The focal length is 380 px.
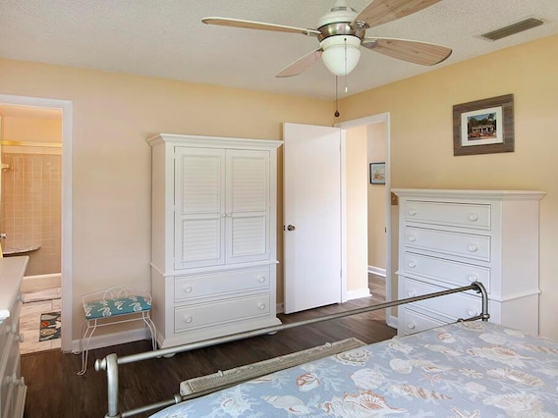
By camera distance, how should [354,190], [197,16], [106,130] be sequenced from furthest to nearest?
[354,190], [106,130], [197,16]

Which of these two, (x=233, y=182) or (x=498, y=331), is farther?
(x=233, y=182)

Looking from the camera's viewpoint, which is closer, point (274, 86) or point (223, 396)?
point (223, 396)

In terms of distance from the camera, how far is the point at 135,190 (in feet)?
11.5

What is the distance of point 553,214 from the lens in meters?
2.65

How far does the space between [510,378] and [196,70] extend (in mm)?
3131

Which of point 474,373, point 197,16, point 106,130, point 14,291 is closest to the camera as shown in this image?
point 474,373

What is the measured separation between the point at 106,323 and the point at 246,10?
9.20 feet

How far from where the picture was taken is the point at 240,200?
11.5 feet

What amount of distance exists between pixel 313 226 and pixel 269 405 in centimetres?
327

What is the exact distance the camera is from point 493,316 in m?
2.50

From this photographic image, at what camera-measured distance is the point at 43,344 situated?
3439mm

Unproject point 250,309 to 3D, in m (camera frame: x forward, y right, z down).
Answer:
(3.58, -0.27, 0.94)

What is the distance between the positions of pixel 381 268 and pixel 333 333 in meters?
2.63

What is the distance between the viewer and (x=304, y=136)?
4.28m

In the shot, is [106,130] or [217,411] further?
[106,130]

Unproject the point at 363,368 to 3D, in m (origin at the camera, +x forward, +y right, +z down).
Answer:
(1.40, 0.31, 0.58)

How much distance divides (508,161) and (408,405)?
2418mm

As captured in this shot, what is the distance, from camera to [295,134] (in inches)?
166

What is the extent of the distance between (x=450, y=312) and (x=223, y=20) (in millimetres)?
2414

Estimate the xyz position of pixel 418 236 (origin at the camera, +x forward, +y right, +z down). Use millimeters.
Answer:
(3037, 1106, 223)

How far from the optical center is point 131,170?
3.50 m

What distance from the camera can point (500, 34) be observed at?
102 inches
